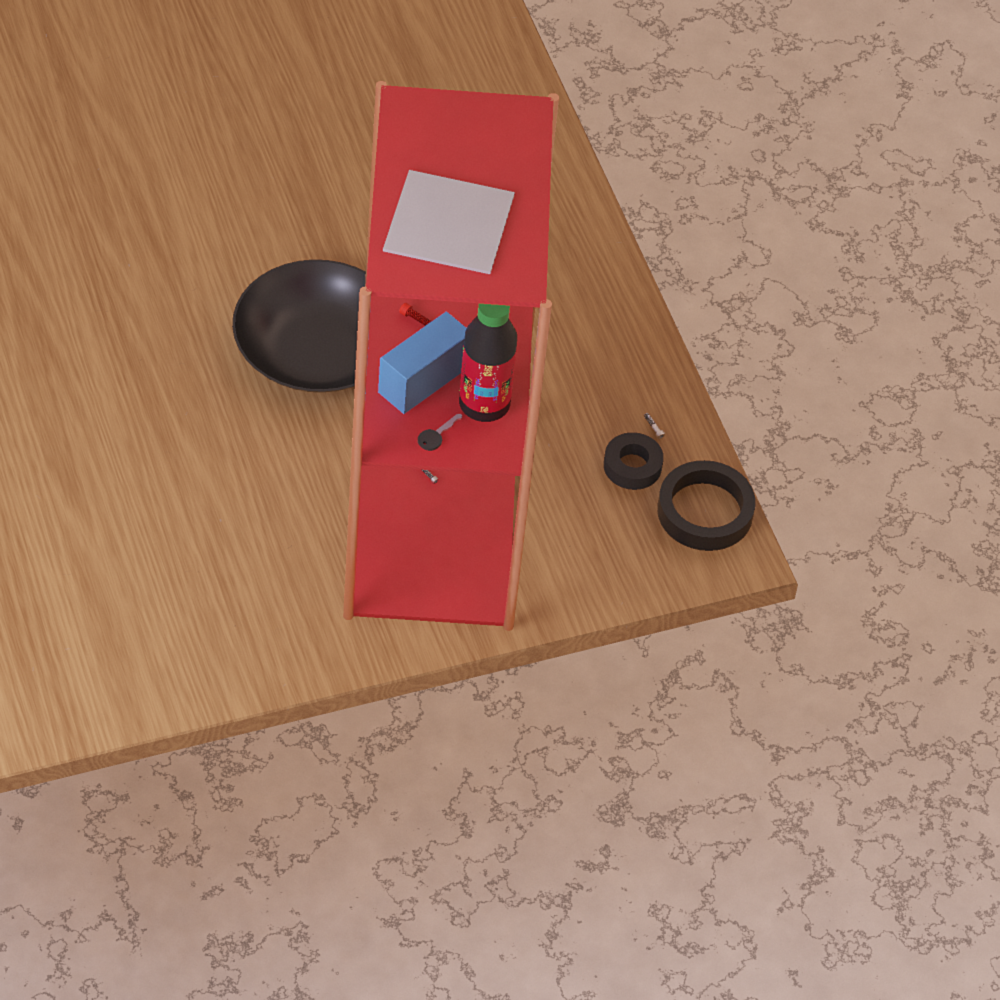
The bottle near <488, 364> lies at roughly 342 cm from the camera.
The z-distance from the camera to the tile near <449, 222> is 330 cm.
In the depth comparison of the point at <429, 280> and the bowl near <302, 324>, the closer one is the point at <429, 280>.
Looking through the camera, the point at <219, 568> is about 368 cm away.
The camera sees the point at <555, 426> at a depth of 382 cm.
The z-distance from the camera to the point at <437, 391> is 351 cm.
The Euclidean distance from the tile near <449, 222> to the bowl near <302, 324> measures 61 cm.
